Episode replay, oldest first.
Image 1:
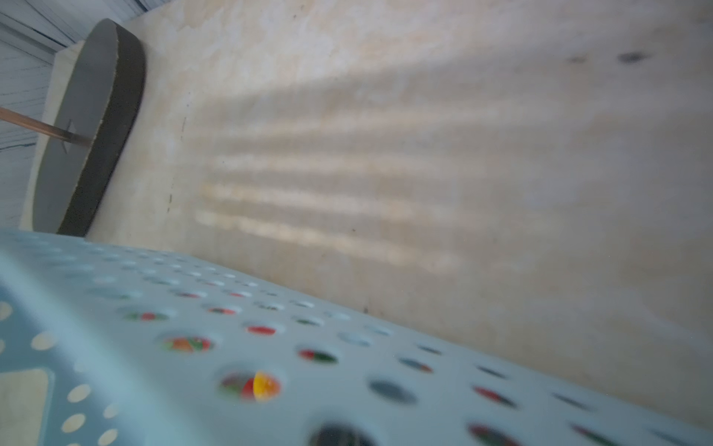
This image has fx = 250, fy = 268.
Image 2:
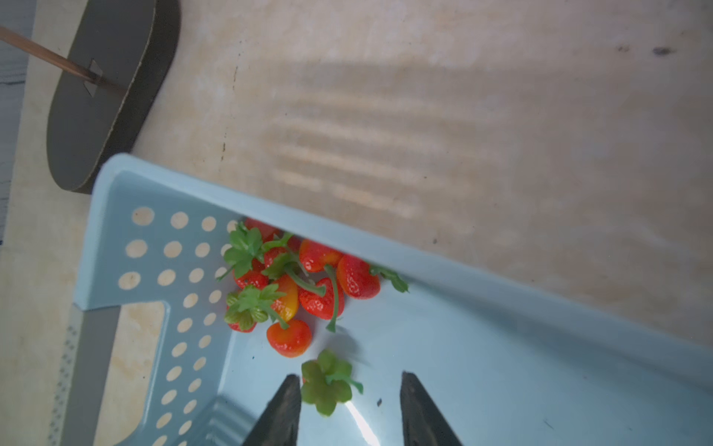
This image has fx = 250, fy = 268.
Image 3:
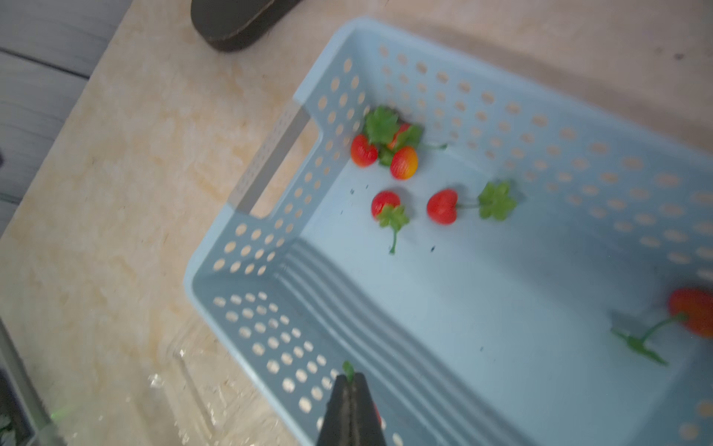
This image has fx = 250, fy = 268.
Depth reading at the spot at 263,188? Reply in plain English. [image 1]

The depth is 13.3 centimetres.

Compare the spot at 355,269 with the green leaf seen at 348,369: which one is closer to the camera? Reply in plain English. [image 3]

The green leaf seen at 348,369 is closest.

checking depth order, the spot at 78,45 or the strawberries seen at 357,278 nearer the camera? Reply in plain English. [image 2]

The strawberries seen at 357,278 are closer to the camera.

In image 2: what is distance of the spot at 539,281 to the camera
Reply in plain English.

Roughly 11.2 centimetres.

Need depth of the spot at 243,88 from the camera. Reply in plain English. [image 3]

It's 29.1 centimetres away.

